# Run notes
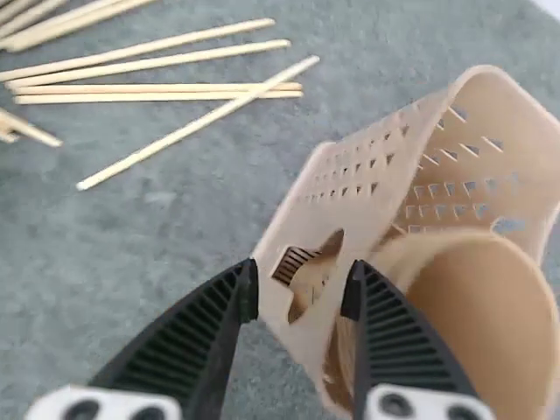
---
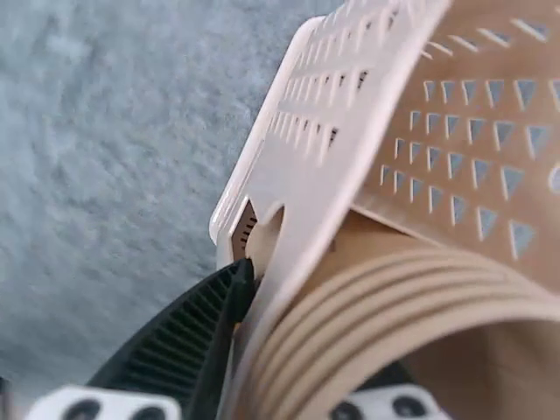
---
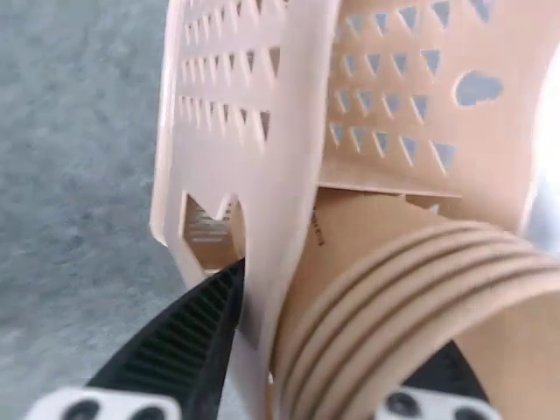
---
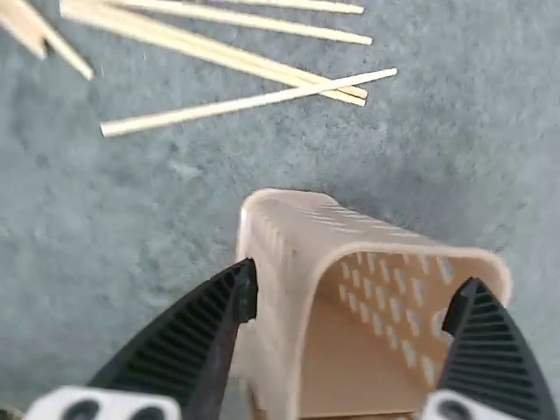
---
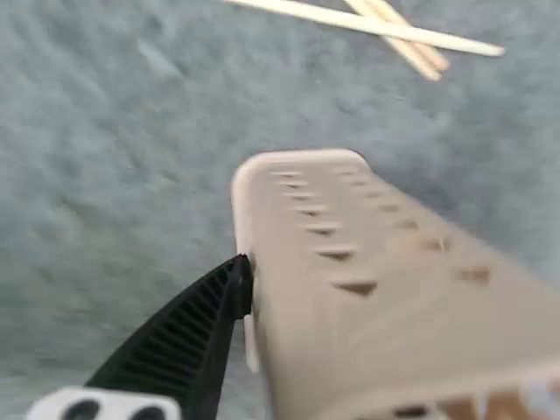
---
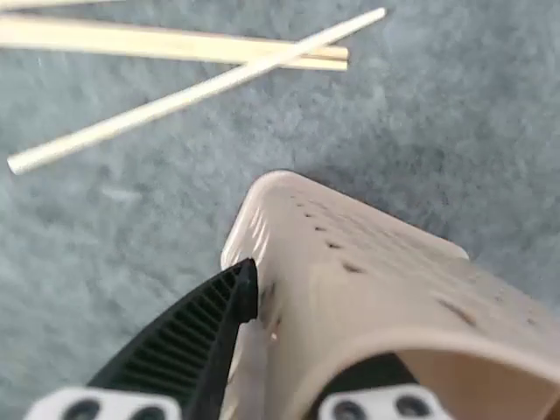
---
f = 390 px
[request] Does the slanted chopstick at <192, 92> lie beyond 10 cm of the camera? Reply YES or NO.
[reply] YES.
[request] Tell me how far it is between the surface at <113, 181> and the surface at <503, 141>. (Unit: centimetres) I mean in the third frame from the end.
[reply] About 28.3 cm.
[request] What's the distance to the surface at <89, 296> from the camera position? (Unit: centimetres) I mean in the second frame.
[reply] About 23.9 cm.
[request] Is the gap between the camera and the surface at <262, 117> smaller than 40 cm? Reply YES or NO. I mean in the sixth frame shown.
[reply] YES.
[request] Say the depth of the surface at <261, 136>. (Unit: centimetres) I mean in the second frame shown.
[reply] About 22.9 cm.
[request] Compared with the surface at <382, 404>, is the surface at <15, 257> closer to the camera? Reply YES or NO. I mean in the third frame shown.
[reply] NO.
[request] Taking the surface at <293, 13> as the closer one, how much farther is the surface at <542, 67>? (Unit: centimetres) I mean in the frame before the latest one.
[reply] About 3.1 cm.
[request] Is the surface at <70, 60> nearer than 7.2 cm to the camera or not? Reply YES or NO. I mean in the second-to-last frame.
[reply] NO.
